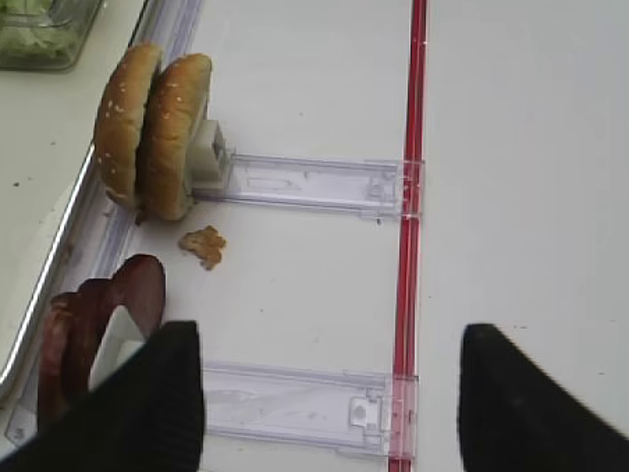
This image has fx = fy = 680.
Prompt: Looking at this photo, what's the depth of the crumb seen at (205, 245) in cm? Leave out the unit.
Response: 36.8

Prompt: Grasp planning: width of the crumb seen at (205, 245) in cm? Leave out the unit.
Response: 2.4

